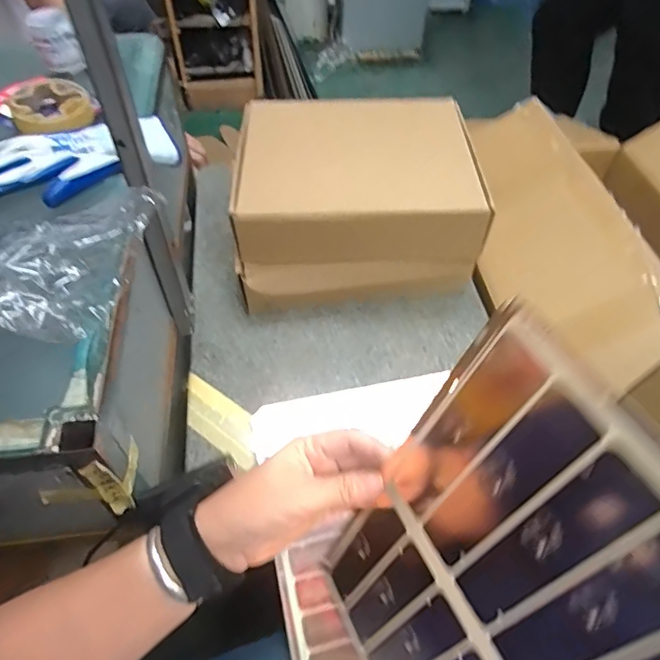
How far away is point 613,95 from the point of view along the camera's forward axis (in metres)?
1.13

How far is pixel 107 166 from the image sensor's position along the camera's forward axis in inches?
19.76

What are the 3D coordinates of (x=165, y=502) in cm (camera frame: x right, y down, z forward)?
(-11.6, 12.2, 35.9)

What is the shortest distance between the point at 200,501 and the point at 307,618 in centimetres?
22.2

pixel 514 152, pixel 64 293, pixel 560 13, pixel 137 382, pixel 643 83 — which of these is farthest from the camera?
pixel 560 13

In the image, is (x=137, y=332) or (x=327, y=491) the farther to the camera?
(x=137, y=332)

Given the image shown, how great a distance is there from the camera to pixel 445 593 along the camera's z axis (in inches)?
11.32

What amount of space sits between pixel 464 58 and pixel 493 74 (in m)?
0.16

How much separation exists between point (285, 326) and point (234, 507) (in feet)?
1.29

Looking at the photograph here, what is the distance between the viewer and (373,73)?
2233mm

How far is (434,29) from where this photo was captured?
2459mm

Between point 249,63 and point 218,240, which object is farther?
point 249,63

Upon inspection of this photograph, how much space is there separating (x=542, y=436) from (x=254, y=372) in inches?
13.82

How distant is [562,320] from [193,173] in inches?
25.65

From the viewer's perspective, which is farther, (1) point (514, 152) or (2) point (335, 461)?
(1) point (514, 152)

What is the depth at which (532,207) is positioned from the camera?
74.4cm

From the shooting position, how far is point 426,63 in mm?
2324

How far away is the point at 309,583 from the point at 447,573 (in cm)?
25.8

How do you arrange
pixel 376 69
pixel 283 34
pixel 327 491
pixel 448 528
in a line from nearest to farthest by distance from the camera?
pixel 327 491
pixel 448 528
pixel 283 34
pixel 376 69

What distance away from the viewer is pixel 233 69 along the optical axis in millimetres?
1896

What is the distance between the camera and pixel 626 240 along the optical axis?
67.7 cm

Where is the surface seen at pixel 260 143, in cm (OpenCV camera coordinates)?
(-9.8, -26.3, 71.8)

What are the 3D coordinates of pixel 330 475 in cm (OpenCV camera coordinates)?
(0.0, 9.7, 34.1)
